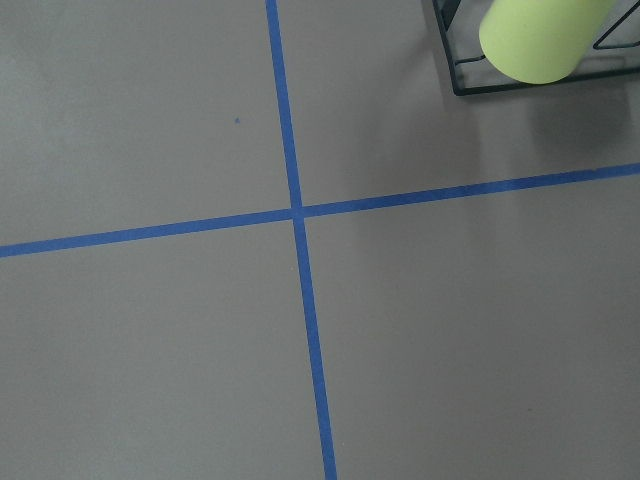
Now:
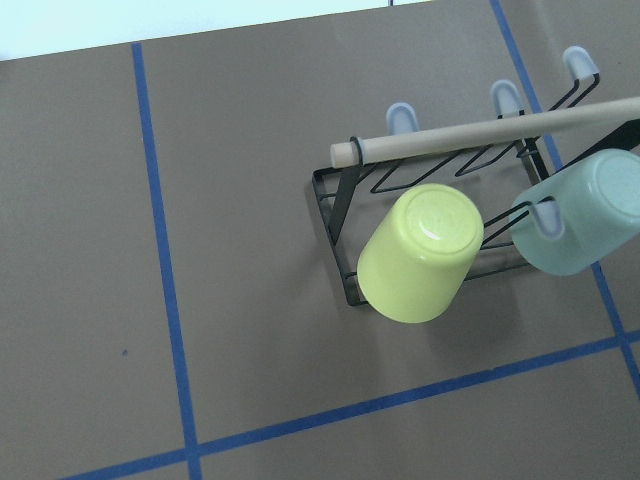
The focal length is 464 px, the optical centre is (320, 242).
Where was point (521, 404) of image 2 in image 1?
[619, 204]
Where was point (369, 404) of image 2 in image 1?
[466, 189]
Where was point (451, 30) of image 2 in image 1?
out of view
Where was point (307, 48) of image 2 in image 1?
out of view
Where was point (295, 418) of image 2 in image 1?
[394, 194]
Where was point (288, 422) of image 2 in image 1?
[387, 197]
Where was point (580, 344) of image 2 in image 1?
out of view
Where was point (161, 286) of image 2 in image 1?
[272, 62]
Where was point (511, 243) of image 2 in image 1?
[632, 45]
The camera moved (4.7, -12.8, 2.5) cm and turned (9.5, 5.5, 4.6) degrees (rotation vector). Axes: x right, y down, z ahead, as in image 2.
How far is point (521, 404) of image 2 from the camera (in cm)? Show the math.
Same point in image 1: (619, 204)
Lens distortion: small
Corrected for the turn = (619, 204) rotated by (-9.5, -5.5, -4.6) degrees = (558, 260)
Parallax in y = 260 − 404 = -144 px
Pixels from centre = 260 − 242 = 18 px
Depth = (focal length × move down − pixels from centre × move ahead) ÷ parallax = (464 × (-12.8) − 18 × 2.5) ÷ (-144) = (-5939.2 − 45) ÷ (-144) = -5984.2 ÷ (-144) = 41.6 cm
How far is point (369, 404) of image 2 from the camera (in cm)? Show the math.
Same point in image 1: (466, 189)
Lens distortion: small
Corrected for the turn = (466, 189) rotated by (-9.5, -5.5, -4.6) degrees = (416, 257)
Parallax in y = 257 − 404 = -147 px
Pixels from centre = 257 − 242 = 15 px
Depth = (focal length × move down − pixels from centre × move ahead) ÷ parallax = (464 × (-12.8) − 15 × 2.5) ÷ (-147) = (-5939.2 − 37.5) ÷ (-147) = -5976.7 ÷ (-147) = 40.7 cm
